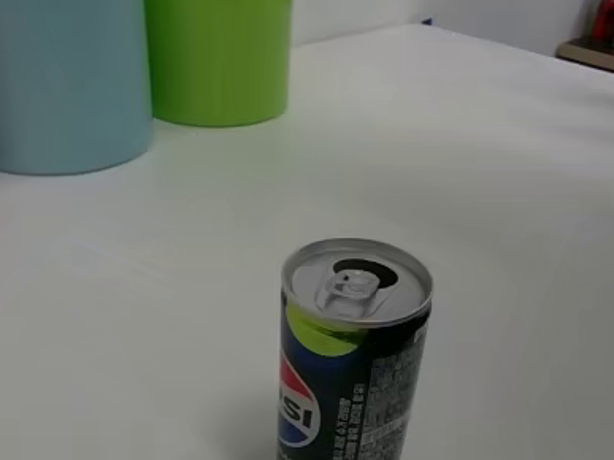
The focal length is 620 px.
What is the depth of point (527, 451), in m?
0.292
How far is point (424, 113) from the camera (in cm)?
66.1
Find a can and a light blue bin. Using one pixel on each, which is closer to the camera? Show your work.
Can: at (351, 333), depth: about 19.7 cm
Light blue bin: at (57, 51), depth: about 43.0 cm
Depths: 19.7 < 43.0
Closer to the camera: can
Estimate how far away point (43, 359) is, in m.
0.315
